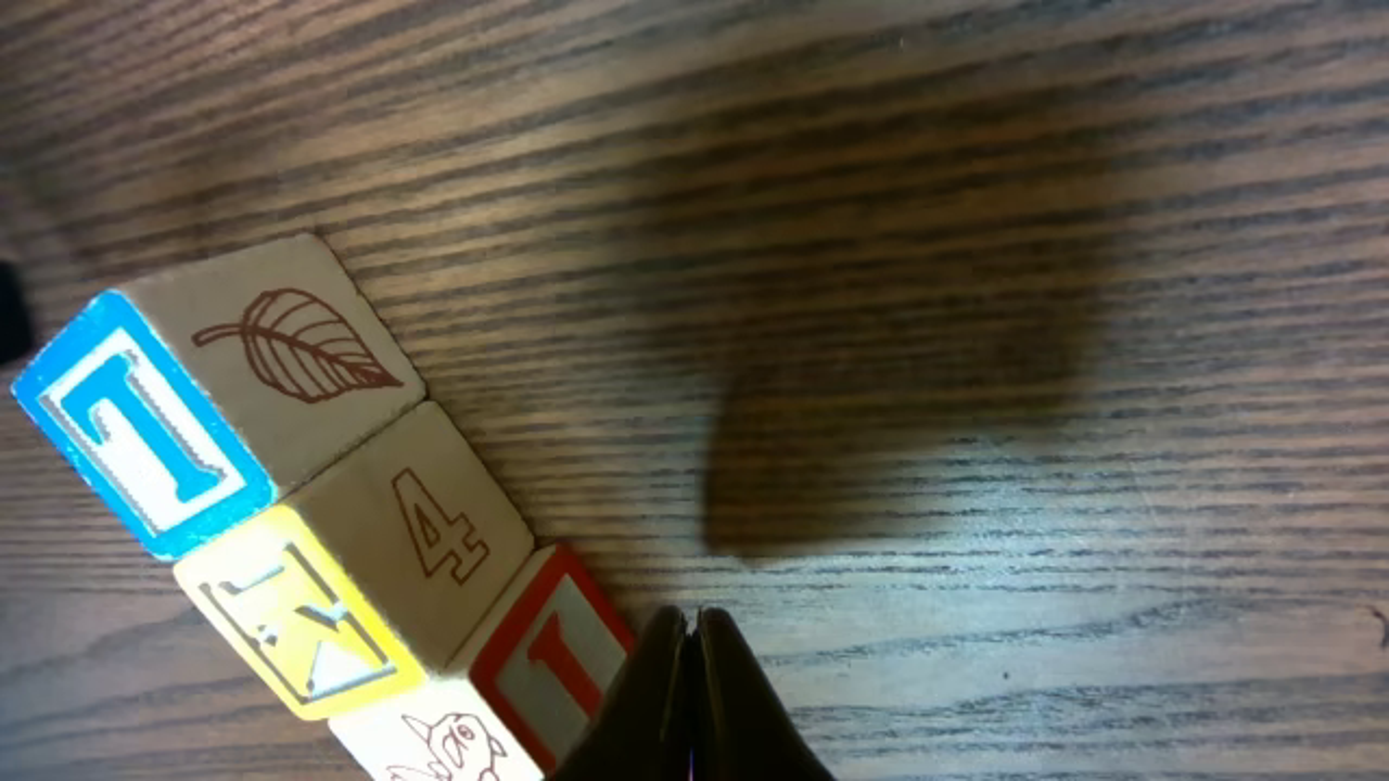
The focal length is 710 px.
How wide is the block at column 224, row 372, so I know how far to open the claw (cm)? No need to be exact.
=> 3
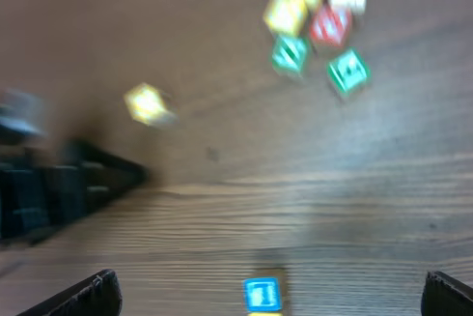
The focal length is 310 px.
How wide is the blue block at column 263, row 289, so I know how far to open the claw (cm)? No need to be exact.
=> 3
